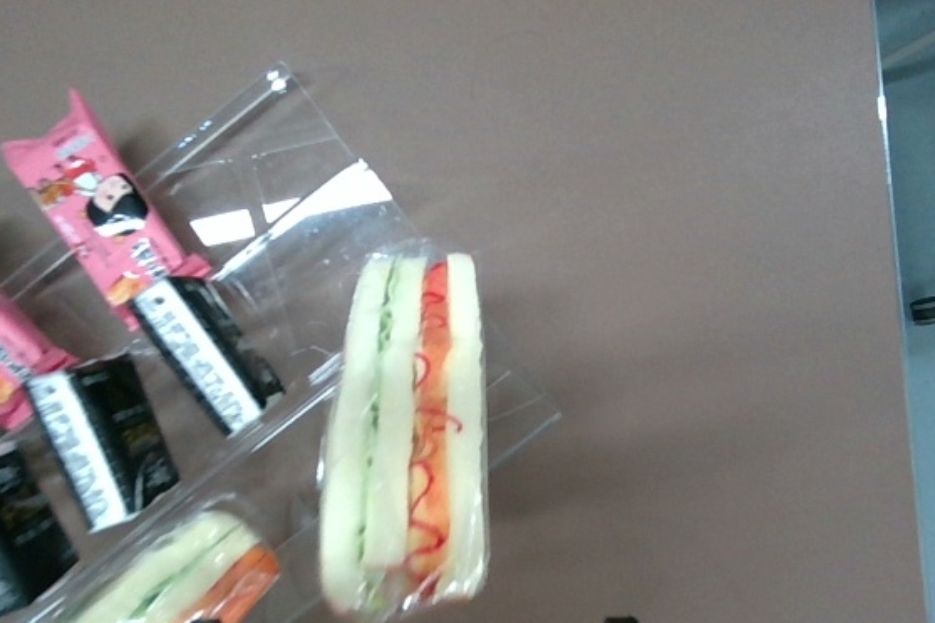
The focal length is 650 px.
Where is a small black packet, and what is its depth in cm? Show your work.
Location: (183, 317)
Endpoints: (159, 281), (257, 417)
Span in pixels = sqrt((257 - 159)^2 + (417 - 281)^2) = 168 px
Real span: about 7.2 cm
Depth = focal length * real span / span in pixels = 650 * 7.2 / 168 = 27.9 cm
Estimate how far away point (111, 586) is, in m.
0.251
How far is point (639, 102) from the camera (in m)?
0.419
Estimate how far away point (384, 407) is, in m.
0.226
